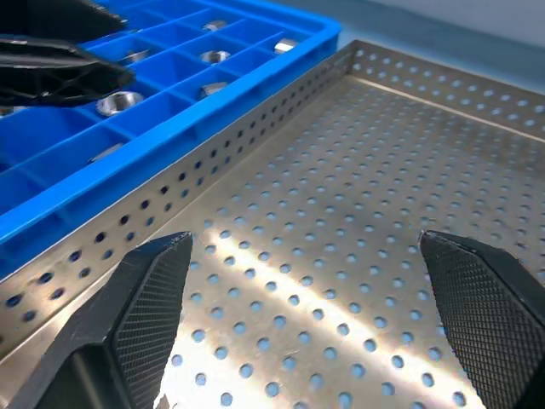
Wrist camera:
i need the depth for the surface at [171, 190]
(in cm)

22.6

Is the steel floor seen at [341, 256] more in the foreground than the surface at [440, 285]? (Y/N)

N

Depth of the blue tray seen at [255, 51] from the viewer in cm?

34.2

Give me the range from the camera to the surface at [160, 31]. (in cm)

35.2

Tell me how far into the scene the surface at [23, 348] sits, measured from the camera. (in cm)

17.9

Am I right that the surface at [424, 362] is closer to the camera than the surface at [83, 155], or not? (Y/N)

Y

